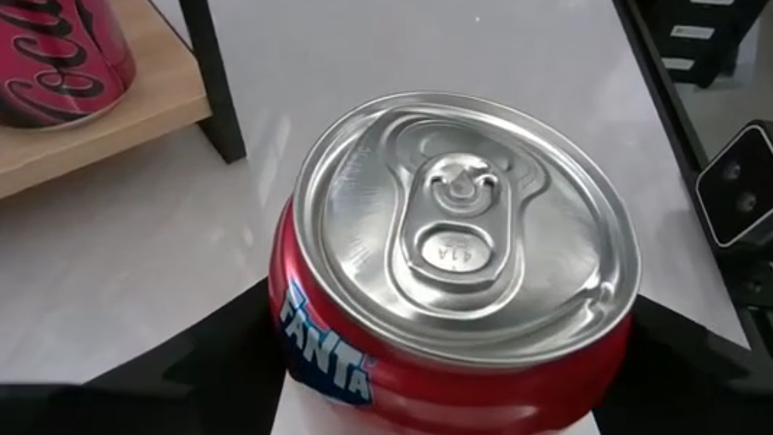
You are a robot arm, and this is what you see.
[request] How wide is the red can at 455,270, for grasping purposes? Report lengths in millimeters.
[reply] about 56 millimeters
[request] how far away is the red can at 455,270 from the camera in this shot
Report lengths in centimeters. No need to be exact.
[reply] about 7 centimeters
